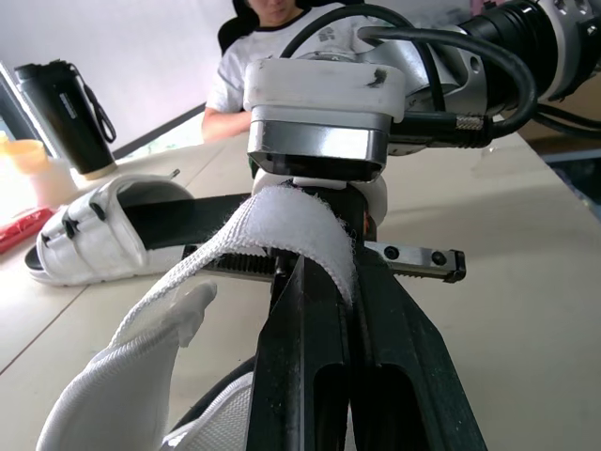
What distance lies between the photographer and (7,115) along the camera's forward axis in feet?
2.206

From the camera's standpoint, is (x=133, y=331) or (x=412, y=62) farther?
(x=412, y=62)

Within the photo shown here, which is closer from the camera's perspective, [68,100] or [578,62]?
[578,62]

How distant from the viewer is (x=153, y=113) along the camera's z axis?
0.951 m

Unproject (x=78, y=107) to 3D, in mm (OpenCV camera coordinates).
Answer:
(-326, -174, 532)

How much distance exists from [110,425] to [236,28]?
1.278 meters

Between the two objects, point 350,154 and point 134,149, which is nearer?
point 350,154

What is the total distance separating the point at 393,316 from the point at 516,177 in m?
0.273

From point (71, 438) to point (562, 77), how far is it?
0.266 m

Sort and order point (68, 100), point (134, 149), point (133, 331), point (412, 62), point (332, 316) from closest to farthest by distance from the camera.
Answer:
1. point (332, 316)
2. point (133, 331)
3. point (412, 62)
4. point (68, 100)
5. point (134, 149)

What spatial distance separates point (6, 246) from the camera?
1.257ft

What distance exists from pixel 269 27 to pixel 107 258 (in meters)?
1.042

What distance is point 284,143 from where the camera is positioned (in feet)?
0.328

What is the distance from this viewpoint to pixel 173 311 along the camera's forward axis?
9.7 centimetres

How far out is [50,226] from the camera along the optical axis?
0.263 m

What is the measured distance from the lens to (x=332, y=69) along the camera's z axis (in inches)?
3.79

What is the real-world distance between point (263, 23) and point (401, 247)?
3.795ft

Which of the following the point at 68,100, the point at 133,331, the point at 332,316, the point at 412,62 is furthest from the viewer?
the point at 68,100

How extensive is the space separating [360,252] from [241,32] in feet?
4.098

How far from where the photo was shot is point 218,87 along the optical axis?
1.132 meters

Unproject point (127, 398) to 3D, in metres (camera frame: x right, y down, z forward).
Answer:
(-0.042, 0.041, 0.088)

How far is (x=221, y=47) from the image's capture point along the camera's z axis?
3.859ft

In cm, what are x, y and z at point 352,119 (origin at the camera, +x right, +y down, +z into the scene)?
(1.3, -2.8, 9.8)
